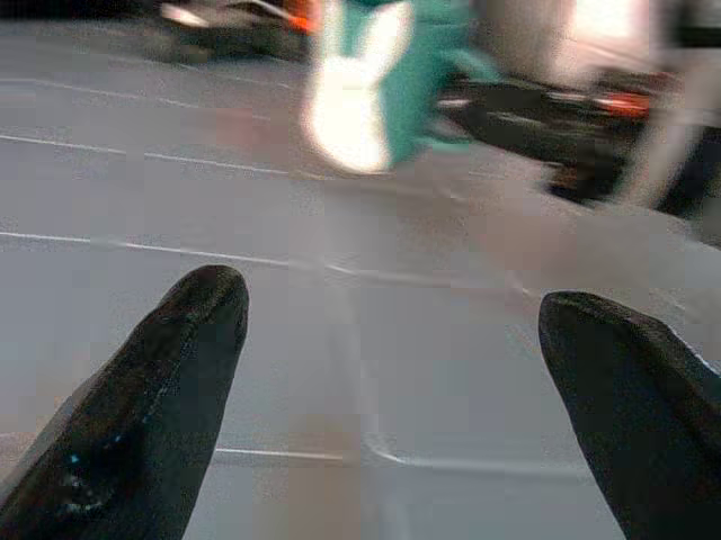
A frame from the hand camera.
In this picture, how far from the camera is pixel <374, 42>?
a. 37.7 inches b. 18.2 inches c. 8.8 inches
c. 8.8 inches
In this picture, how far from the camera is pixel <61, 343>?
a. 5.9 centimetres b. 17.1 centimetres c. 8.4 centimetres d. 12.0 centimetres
b. 17.1 centimetres
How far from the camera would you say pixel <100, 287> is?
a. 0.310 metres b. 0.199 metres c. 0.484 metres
b. 0.199 metres
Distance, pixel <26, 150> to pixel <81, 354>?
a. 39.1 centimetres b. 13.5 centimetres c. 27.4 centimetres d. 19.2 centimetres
d. 19.2 centimetres
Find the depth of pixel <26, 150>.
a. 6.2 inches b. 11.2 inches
b. 11.2 inches
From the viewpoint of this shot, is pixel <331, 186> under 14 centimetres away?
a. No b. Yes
a. No
